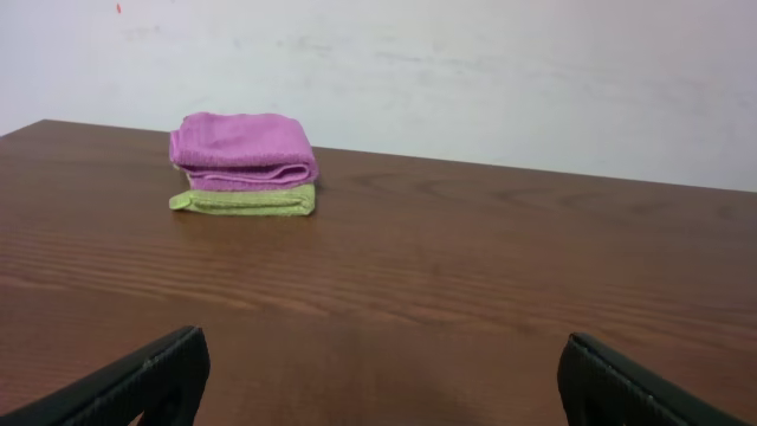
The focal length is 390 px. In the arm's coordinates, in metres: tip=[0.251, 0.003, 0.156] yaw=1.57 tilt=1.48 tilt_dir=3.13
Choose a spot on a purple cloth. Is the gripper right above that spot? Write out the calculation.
Purple cloth: pixel (243, 149)
Going straight down, the gripper lands: below the picture
Gap right in the picture ≈ -0.147 m
Gap up in the picture ≈ 0.344 m
Picture right, in the arm's axes = (cos(yaw), sin(yaw)) = (cos(1.57), sin(1.57)) = (0.001, 1.000)
Picture up, in the arm's axes = (-sin(yaw), cos(yaw)) = (-1.000, 0.001)
Move = gap right × picture right + gap up × picture up = -0.147 × (0.001, 1.000) + 0.344 × (-1.000, 0.001) = (-0.344, -0.147) m
Target = tip + move = (0.251, 0.003) + (-0.344, -0.147) = (-0.093, -0.144) m
Length of the move = √((-0.344)² + (-0.147)²) = 0.374 m
Lined up (within 0.02 m)? 0.374 ≥ 0.02, so no
